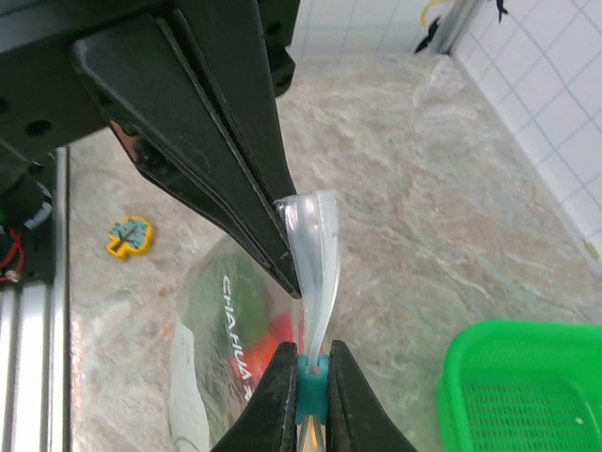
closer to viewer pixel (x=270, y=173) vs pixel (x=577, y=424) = pixel (x=270, y=173)
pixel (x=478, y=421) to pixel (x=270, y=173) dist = 44 cm
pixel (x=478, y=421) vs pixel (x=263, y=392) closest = pixel (x=263, y=392)
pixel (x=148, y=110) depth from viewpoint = 8 cm
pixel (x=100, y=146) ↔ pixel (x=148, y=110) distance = 50 cm
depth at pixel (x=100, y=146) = 50 cm
